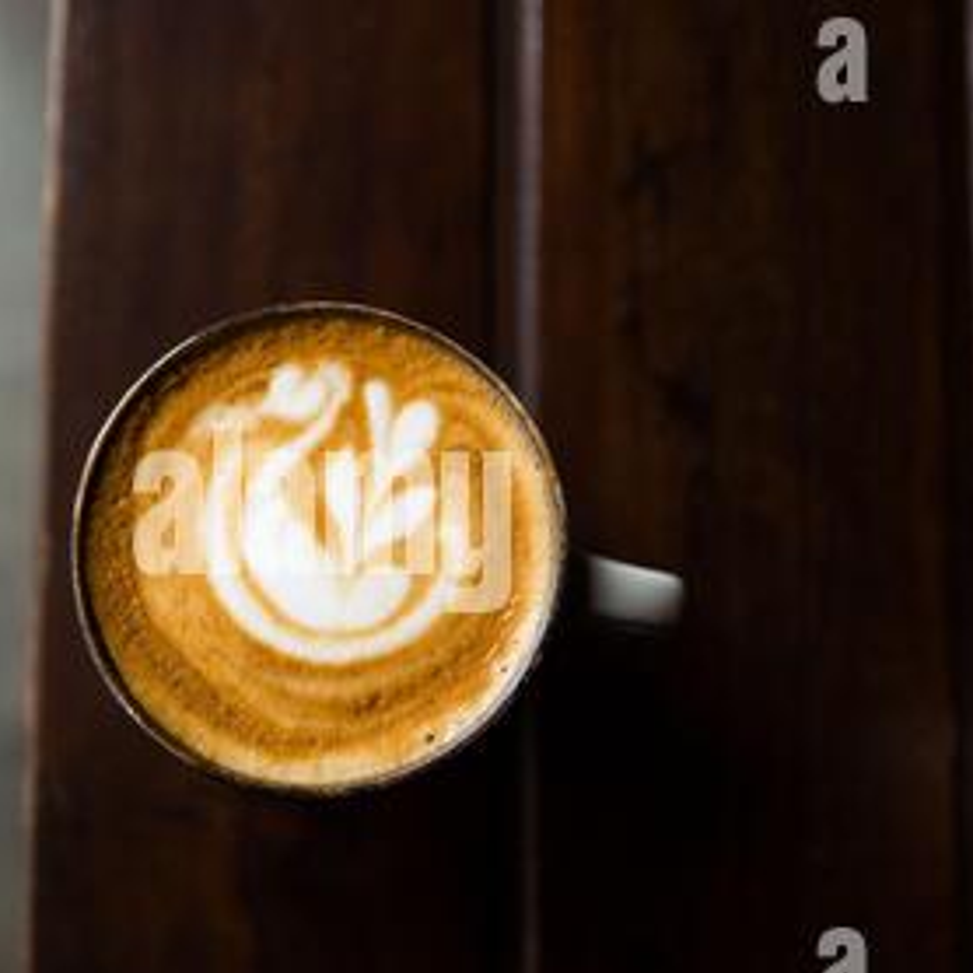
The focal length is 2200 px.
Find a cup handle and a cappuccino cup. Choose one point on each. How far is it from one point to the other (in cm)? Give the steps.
Cup handle: pixel (635, 593), depth ≈ 45.8 cm
Cappuccino cup: pixel (323, 551), depth ≈ 42.5 cm
Gap in the image plane ≈ 6.5 cm
Depth gap = 45.8 − 42.5 = 3.3 cm
Distance = √(gap in the image plane² + depth gap²) = √(6.5² + 3.3²) = 7.3 cm
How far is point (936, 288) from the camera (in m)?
0.464
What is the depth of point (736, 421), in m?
0.461
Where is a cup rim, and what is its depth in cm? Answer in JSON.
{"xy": [120, 677], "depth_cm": 42.0}
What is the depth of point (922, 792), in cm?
45.6
